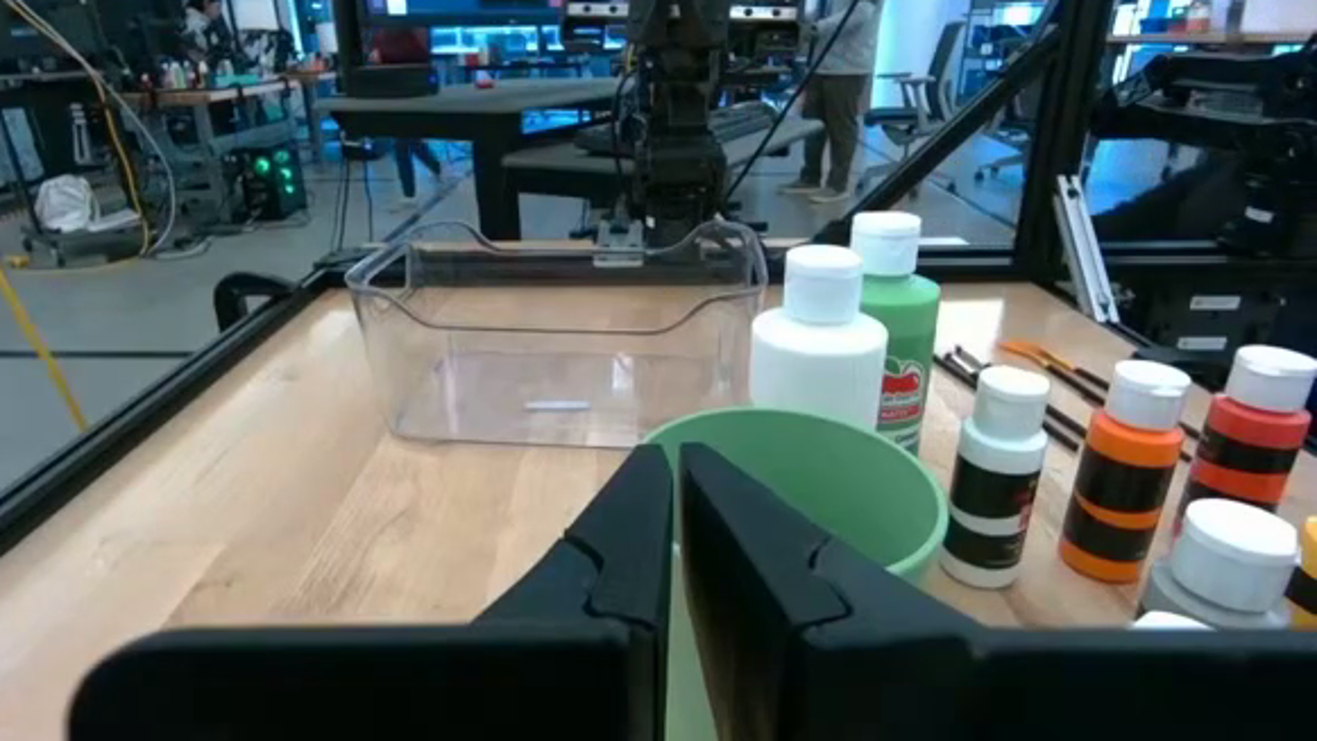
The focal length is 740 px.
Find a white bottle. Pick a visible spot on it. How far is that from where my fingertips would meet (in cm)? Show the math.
Where the fingertips would meet: at (666, 469), depth ≈ 11.0 cm
White bottle: at (821, 345), depth ≈ 26.0 cm
Forward = object depth − fingertip depth = 26.0 − 11.0 = 15.0 cm
Right of the fingertips ≈ 6.9 cm
Down from the fingertips ≈ -1.8 cm
Straight-line distance = √(forward² + right² + down²) = √(15.0² + 6.9² + (-1.8)²) = 16.6 cm
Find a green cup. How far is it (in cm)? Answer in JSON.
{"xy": [860, 488], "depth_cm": 22.1}
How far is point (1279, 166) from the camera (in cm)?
72.5
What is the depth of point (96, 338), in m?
3.09
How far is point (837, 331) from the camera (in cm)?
26.5
